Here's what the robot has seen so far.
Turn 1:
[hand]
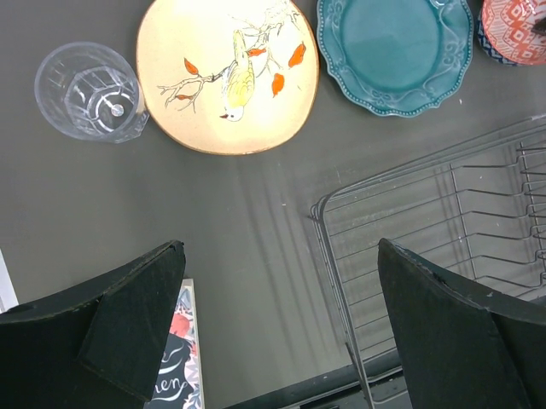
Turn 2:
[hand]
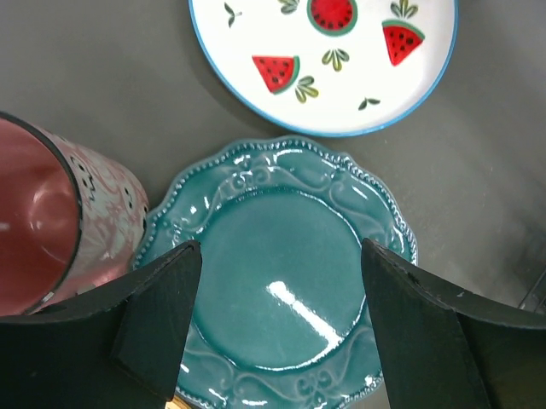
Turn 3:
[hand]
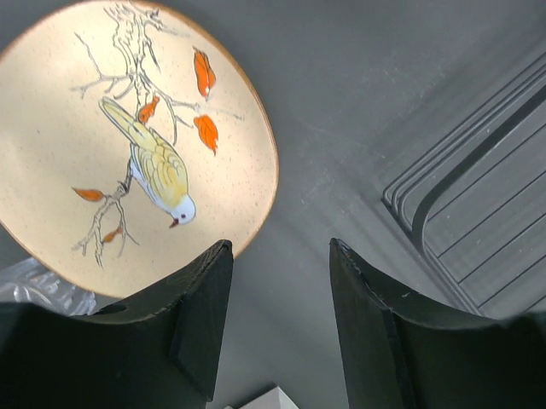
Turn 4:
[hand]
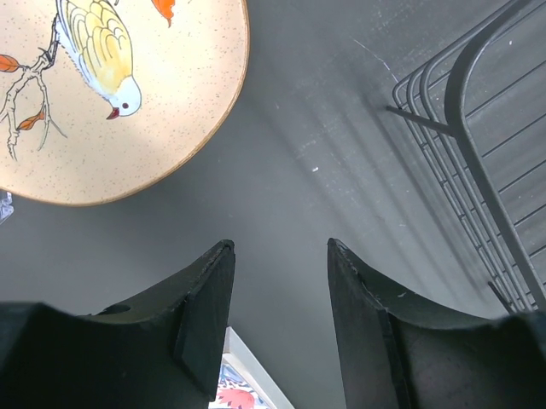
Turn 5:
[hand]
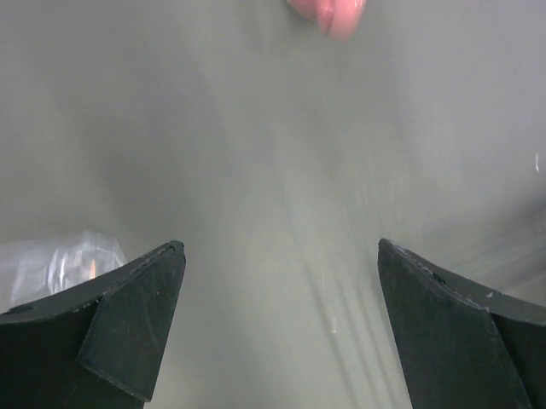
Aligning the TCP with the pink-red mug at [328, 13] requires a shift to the right.
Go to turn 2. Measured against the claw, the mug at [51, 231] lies left.
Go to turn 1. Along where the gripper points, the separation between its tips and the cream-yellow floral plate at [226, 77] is 27.7 cm.
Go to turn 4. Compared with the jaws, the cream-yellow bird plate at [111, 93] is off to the left.
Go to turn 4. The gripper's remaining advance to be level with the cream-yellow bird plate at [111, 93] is 9.4 cm.
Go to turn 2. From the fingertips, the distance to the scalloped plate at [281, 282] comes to 10.7 cm.
